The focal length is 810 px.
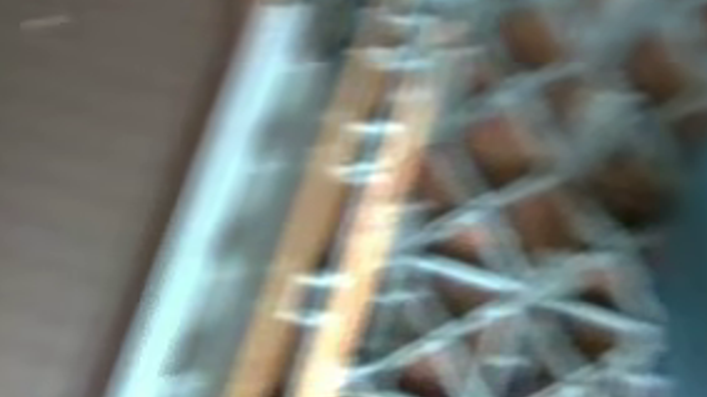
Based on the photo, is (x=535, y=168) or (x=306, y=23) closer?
(x=306, y=23)

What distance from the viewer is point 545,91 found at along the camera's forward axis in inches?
13.54

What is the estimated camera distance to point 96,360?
33.1 cm

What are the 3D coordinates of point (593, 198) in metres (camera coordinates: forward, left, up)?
(0.334, -0.098, 0.000)

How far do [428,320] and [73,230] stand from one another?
0.510 ft

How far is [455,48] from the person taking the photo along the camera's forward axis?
1.147ft

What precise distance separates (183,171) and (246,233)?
3.06 inches

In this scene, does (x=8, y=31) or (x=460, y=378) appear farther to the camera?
(x=8, y=31)

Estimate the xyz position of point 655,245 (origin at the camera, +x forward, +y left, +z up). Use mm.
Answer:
(323, -119, -19)

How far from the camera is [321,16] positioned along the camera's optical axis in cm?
29.3

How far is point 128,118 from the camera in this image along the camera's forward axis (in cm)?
35.8

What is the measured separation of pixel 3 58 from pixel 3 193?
0.212 feet

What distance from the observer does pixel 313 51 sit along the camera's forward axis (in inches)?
11.58

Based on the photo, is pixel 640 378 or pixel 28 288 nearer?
pixel 640 378

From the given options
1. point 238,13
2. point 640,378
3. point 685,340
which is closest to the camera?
point 685,340

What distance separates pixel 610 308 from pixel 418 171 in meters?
0.094

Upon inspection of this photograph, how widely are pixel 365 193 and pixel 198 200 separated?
103 millimetres

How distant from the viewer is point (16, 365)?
13.04 inches

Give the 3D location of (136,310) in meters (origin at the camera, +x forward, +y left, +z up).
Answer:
(0.335, 0.090, -0.047)

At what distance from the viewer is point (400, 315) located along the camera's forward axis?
321mm

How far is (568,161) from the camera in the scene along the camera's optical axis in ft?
1.101

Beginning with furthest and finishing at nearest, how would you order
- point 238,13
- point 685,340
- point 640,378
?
point 238,13 > point 640,378 > point 685,340

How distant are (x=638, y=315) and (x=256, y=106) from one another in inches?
6.74
